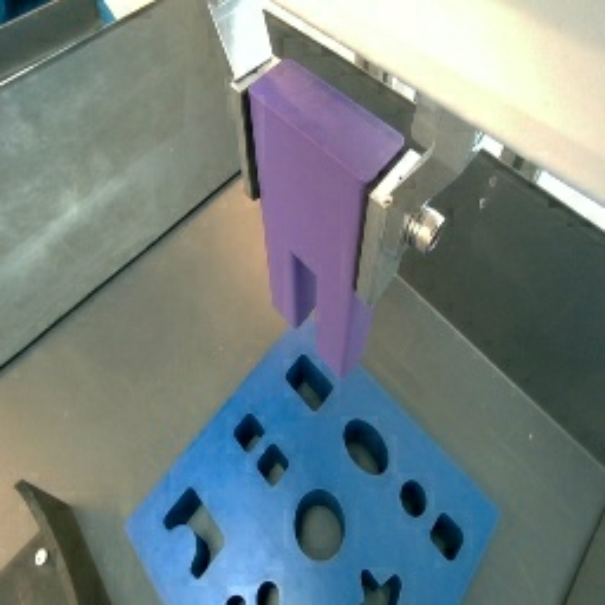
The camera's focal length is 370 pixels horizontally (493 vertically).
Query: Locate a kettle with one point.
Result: I don't see any kettle in this image.
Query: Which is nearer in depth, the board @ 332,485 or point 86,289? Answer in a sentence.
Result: The board @ 332,485 is closest.
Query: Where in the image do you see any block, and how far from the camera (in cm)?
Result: 320,202, 12.6 cm
